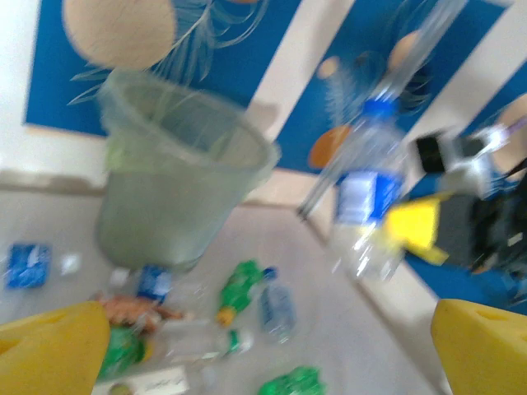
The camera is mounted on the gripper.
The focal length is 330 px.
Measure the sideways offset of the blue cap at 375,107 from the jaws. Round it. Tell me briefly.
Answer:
It's 0.09 meters right.
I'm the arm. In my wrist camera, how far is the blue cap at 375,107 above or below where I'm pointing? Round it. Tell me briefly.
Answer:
0.02 meters up in the tool frame.
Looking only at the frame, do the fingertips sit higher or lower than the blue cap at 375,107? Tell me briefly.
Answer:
The fingertips are lower in the frame.
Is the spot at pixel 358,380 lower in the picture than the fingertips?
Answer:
Yes.
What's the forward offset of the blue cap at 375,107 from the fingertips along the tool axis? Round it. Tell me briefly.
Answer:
0.22 meters ahead.
